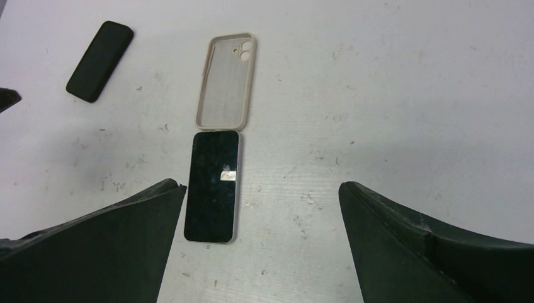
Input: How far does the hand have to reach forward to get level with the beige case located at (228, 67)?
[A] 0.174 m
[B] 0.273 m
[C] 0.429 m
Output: B
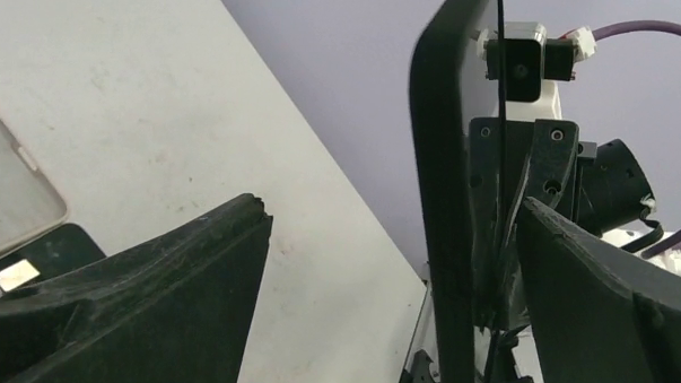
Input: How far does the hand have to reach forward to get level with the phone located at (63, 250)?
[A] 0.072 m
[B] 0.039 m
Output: A
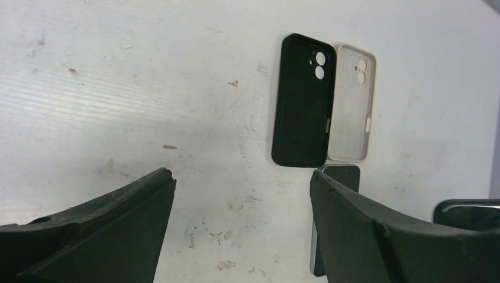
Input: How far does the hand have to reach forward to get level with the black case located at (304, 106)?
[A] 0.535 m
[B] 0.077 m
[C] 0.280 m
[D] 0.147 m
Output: D
